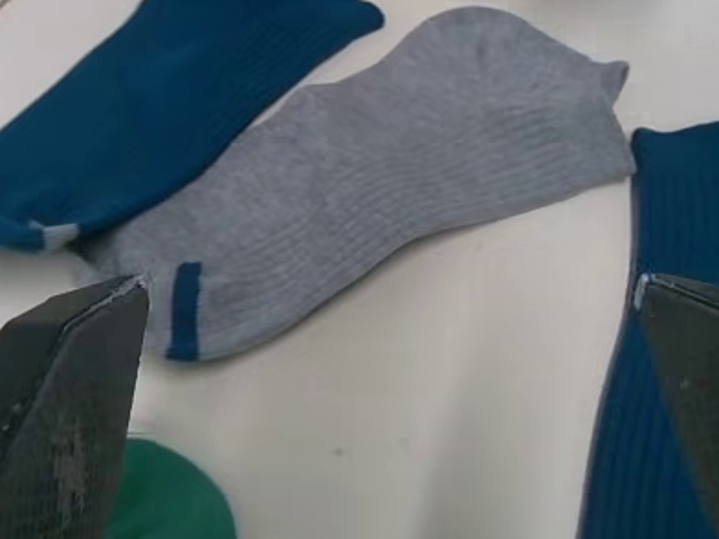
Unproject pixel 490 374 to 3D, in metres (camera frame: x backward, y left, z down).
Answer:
(-0.206, -0.037, 0.029)

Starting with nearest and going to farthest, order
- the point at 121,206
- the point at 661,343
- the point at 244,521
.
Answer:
1. the point at 661,343
2. the point at 244,521
3. the point at 121,206

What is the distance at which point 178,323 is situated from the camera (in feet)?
0.66

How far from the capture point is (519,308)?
21.7cm

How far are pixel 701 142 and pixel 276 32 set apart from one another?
163 mm

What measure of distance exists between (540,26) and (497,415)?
0.552 feet

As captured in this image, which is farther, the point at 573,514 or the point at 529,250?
the point at 529,250

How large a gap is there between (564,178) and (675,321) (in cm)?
15.2

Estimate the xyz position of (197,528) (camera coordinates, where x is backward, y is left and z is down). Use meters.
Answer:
(-0.174, 0.039, 0.061)

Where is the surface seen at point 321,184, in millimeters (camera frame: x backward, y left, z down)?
(-232, 12, -28)

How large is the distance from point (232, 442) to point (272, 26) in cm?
17.0

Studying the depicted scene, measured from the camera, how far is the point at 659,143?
0.25 meters

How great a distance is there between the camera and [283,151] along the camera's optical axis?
24.5cm

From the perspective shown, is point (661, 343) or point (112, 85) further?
point (112, 85)

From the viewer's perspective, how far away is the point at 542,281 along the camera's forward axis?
22.2 centimetres

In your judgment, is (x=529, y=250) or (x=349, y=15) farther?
(x=349, y=15)

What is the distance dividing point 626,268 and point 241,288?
4.65 inches

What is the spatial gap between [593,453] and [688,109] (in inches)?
5.56

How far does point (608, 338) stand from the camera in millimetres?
213

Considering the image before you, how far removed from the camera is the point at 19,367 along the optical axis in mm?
68

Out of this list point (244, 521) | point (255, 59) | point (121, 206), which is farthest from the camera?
point (255, 59)

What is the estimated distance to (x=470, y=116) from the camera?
0.831 feet

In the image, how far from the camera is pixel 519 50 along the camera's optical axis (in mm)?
272
